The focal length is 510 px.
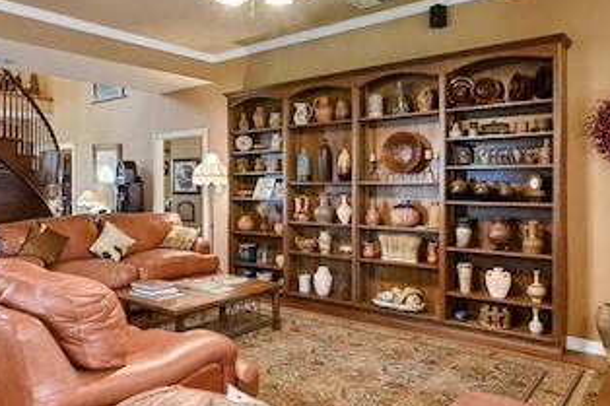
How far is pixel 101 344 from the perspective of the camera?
185 centimetres

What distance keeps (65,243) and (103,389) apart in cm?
384

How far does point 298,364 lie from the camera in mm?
3598

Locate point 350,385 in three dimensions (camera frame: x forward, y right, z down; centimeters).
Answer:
(325, 28, 115)

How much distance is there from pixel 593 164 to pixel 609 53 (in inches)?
32.7

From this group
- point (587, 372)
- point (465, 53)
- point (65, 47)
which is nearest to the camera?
point (587, 372)

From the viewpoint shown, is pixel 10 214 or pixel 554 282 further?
pixel 10 214

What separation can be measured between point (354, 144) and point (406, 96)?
0.68 m

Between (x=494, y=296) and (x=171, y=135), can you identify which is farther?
(x=171, y=135)

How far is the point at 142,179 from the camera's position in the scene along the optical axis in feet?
24.9

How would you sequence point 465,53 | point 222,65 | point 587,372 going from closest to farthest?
point 587,372
point 465,53
point 222,65

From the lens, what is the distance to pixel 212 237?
6637mm

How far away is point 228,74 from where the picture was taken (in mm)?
6367

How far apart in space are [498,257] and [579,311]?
2.33ft

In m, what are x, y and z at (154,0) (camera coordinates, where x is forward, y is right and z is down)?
(4.53, -1.39, -1.86)

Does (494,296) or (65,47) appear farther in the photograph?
(65,47)

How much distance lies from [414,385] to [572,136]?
89.7 inches

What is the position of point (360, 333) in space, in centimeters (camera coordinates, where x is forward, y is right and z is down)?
(436, 46, 110)

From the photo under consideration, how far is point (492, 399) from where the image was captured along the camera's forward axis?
1.97 m

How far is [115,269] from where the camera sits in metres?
4.84

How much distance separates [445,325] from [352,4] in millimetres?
3017

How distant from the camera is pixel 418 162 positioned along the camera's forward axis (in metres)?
4.70

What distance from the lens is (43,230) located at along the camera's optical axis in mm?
5095
